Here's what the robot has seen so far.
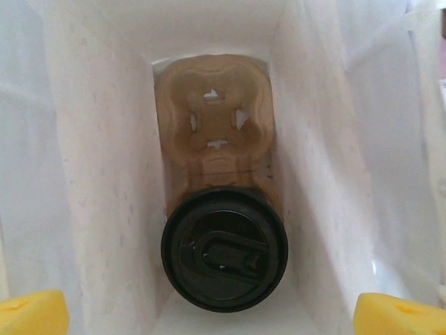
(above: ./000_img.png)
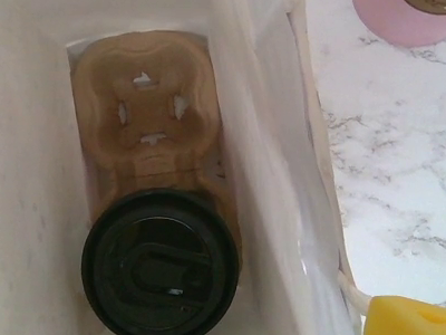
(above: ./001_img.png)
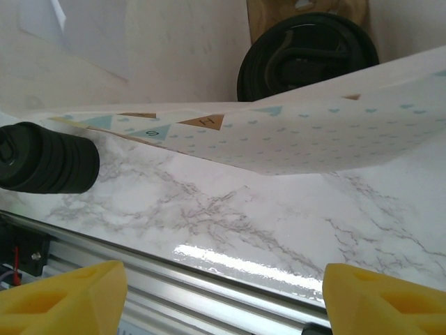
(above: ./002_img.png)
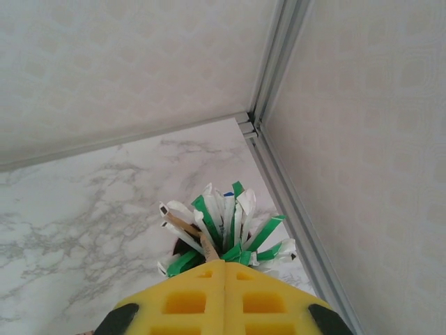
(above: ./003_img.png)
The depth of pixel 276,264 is 28 centimeters.
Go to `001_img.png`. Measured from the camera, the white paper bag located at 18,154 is 21 centimeters away.
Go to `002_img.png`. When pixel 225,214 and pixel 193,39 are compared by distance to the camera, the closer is pixel 193,39.
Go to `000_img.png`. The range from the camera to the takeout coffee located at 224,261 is 21 centimeters.
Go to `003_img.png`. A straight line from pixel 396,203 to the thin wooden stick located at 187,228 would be 26 centimeters long.
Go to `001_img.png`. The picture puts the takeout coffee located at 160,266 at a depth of 24 centimeters.
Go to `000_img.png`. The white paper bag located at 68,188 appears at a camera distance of 14 centimeters.
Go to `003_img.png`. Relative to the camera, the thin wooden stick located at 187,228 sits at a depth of 29 centimeters.
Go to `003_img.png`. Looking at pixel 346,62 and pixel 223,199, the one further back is pixel 346,62.
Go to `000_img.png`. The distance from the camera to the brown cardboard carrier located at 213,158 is 31 centimeters.
